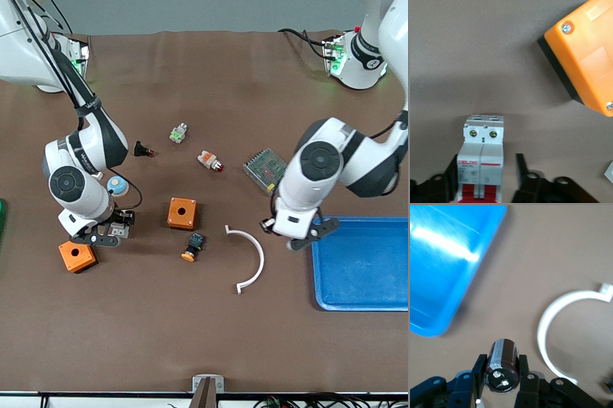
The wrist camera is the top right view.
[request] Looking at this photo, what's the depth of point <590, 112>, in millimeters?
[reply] 190
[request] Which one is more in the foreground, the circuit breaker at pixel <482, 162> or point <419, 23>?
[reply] circuit breaker at pixel <482, 162>
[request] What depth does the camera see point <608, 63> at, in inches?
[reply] 4.5
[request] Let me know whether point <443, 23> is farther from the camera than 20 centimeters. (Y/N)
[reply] N
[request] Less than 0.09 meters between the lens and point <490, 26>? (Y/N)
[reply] N
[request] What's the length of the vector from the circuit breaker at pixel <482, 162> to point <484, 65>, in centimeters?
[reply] 9.9
